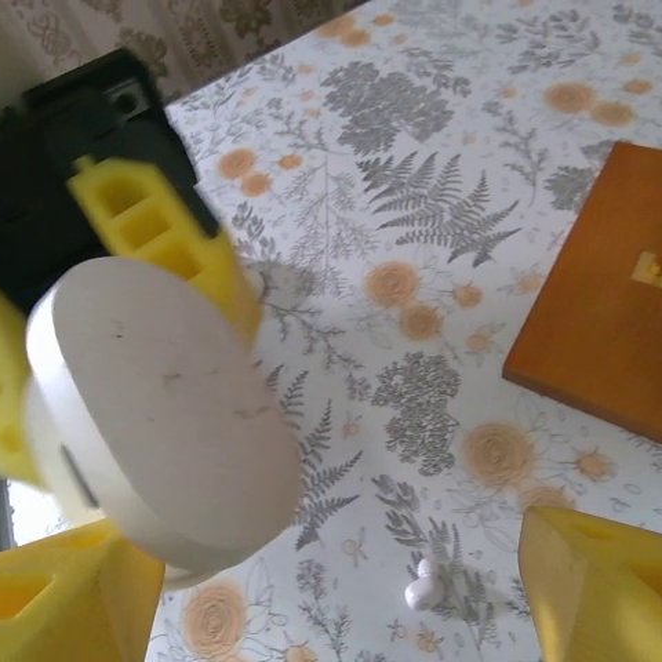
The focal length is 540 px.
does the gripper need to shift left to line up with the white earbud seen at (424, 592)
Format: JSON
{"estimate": false}
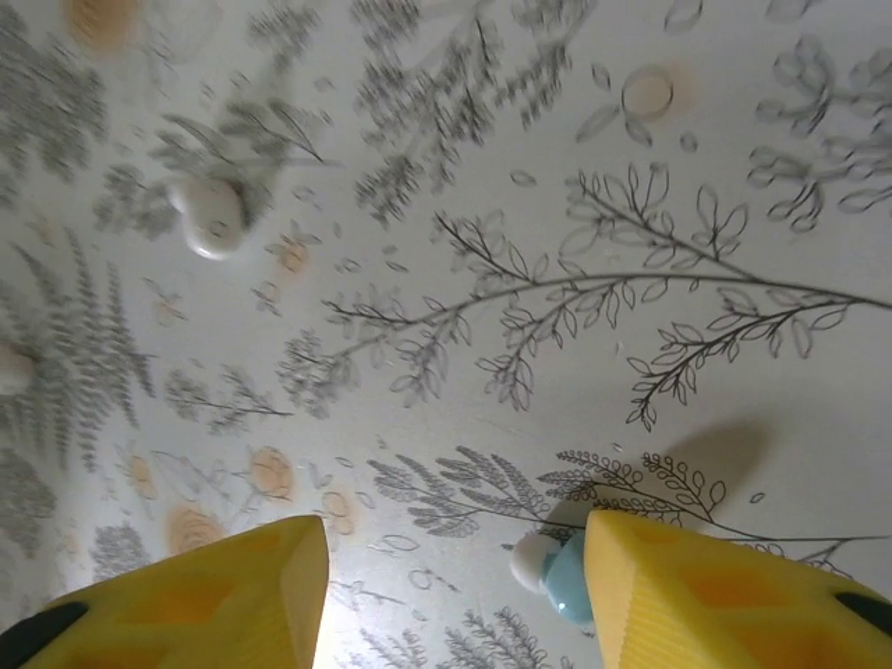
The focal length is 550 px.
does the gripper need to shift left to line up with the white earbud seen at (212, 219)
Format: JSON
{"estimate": true}
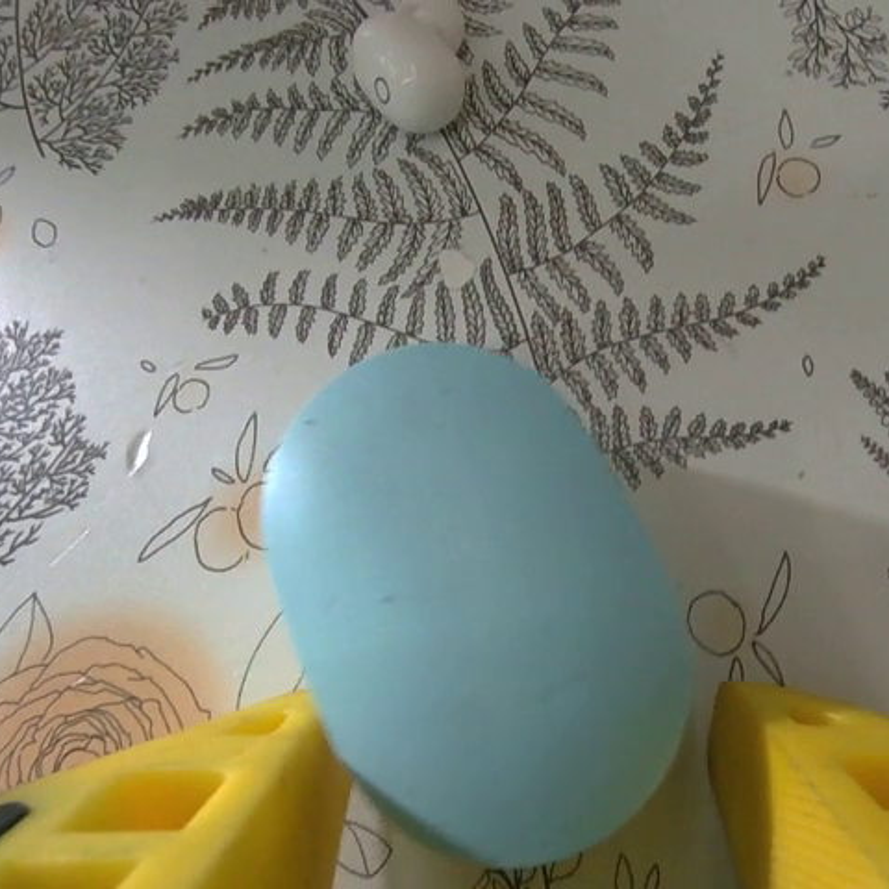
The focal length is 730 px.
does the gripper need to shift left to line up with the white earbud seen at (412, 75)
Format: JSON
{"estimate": true}
